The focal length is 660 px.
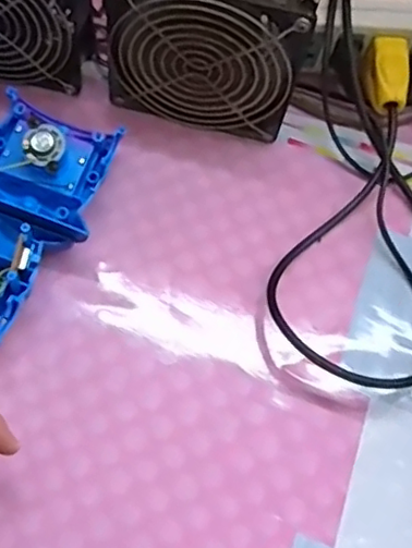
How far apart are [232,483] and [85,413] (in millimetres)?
87

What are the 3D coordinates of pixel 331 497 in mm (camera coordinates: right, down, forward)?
(64, 116, 370)

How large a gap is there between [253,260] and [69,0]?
0.197 metres

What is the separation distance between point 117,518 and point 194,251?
0.159m

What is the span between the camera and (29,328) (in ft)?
1.272

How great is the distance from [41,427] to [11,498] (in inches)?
1.51

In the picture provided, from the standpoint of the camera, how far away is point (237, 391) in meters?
0.385

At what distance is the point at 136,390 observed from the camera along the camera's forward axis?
1.244ft

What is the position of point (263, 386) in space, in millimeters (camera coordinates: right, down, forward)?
(31, 62, 388)

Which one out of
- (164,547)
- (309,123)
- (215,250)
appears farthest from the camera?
(309,123)

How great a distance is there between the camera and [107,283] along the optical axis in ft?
1.315

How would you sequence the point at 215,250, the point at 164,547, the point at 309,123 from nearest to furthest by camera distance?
the point at 164,547, the point at 215,250, the point at 309,123

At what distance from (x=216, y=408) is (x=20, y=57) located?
259mm

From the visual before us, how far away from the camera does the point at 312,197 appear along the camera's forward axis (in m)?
0.438

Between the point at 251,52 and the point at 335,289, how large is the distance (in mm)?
152

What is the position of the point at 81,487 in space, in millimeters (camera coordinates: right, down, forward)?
(-67, 111, 353)

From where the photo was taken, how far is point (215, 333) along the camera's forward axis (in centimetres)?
39.6

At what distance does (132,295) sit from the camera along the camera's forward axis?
400 mm

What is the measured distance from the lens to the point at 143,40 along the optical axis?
38.6 centimetres

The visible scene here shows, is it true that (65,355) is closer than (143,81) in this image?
Yes

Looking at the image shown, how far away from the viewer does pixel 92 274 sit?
403mm
